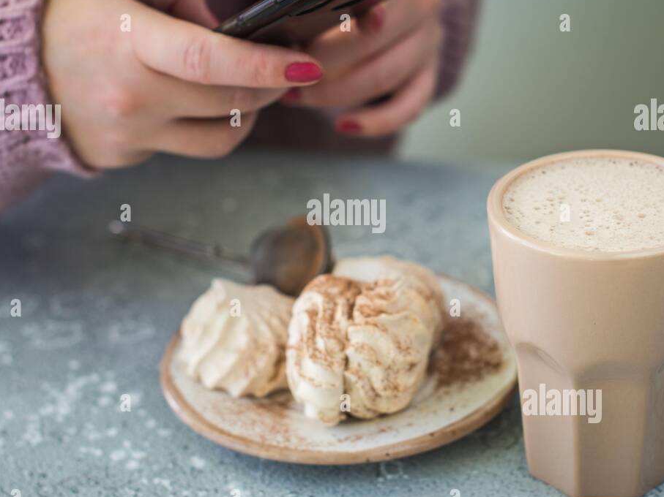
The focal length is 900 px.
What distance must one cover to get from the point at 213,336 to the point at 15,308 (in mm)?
258

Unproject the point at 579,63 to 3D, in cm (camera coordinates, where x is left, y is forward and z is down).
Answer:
(-56, 202, -42)

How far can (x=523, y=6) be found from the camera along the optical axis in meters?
2.00

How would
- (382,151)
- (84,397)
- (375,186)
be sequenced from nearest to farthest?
(84,397) → (375,186) → (382,151)

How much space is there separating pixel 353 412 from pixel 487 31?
1639 mm

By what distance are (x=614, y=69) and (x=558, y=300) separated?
1.69 m

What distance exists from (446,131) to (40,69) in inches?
61.5

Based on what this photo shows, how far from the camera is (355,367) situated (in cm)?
55

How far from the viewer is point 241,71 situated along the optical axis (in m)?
0.62

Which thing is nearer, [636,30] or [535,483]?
[535,483]

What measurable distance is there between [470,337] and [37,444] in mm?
306

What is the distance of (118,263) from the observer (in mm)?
844

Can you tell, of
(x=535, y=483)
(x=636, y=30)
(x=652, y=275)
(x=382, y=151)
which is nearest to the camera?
(x=652, y=275)

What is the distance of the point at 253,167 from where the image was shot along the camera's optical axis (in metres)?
1.01

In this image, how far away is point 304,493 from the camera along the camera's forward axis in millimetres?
550

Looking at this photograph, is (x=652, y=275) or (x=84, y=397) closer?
(x=652, y=275)

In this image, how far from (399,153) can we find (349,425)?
132cm

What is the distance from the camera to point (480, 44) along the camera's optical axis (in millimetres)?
2059

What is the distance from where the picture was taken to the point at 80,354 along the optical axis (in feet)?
2.32

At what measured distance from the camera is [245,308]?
62 centimetres

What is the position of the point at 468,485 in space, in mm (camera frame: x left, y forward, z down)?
(-82, 543, 144)

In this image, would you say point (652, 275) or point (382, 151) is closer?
point (652, 275)

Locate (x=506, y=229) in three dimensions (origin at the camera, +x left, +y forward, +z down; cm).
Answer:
(-9, 46, -1)
